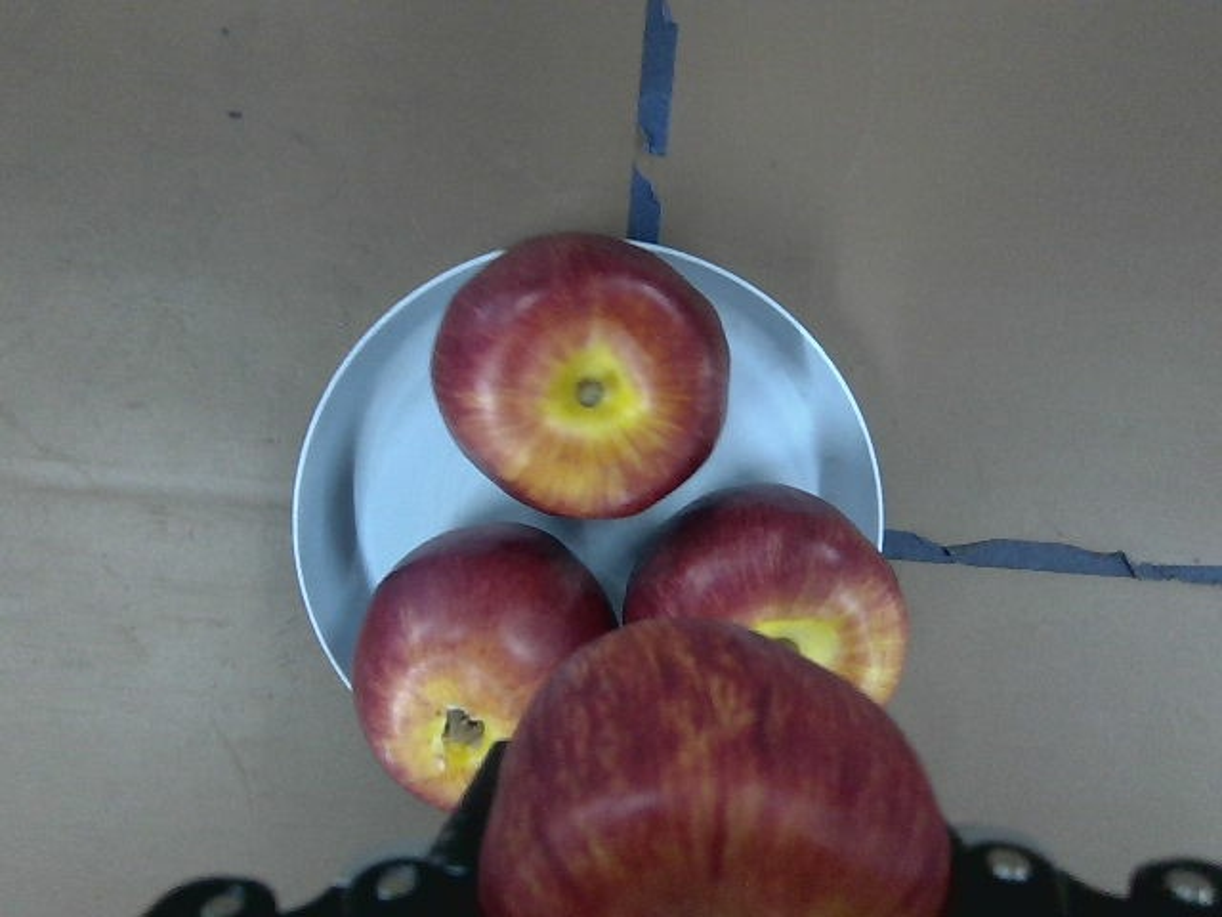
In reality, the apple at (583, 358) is 0.07m wide.
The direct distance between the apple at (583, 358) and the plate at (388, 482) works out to 0.10m.
